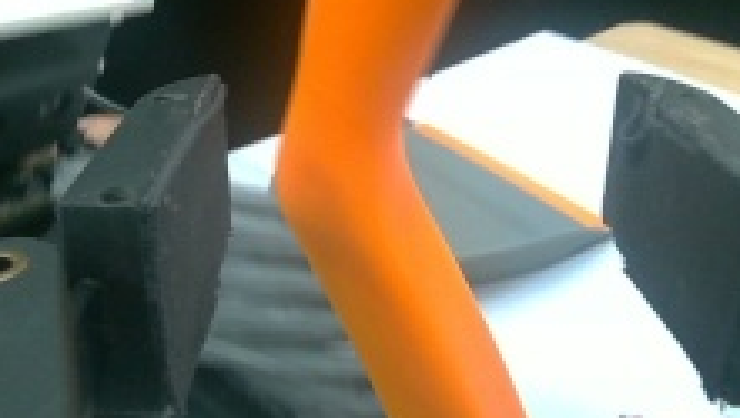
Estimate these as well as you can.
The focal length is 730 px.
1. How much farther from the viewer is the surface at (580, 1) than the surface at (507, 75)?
877 mm
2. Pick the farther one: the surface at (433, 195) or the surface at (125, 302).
the surface at (433, 195)
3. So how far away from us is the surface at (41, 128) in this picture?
179 mm
